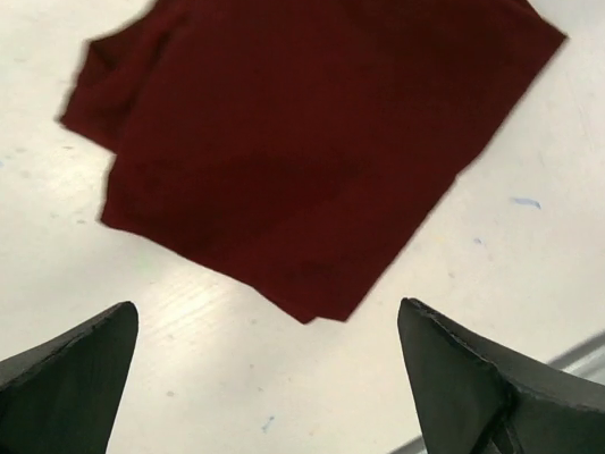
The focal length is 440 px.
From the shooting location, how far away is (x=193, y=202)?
28.4cm

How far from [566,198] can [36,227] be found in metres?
0.382

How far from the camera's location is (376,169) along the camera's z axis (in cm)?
29.7

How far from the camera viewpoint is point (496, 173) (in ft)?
1.059

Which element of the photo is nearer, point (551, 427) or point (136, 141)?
point (551, 427)

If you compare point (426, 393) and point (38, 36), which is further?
point (38, 36)

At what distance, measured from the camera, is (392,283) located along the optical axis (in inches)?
13.14

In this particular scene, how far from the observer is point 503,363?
90 millimetres

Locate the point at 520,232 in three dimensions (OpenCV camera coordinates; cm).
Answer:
(16.4, 0.4, 33.6)

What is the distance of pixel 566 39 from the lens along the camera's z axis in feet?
0.937

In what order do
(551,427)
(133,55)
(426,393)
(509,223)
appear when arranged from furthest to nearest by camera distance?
(509,223)
(133,55)
(426,393)
(551,427)

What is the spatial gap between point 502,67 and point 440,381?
25.1 cm

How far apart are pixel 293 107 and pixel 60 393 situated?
22.4cm

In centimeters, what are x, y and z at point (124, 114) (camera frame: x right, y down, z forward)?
(-11.1, -7.0, 27.3)

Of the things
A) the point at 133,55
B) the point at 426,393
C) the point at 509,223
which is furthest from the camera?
the point at 509,223

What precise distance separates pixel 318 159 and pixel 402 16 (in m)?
0.103

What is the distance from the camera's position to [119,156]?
27.1cm

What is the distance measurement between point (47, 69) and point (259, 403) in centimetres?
27.9

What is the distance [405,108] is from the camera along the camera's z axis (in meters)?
0.292

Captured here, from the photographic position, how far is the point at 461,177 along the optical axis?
0.320 meters

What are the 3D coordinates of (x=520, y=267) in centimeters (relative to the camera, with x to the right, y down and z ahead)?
(16.8, 3.1, 34.2)

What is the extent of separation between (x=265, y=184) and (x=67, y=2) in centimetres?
16.4
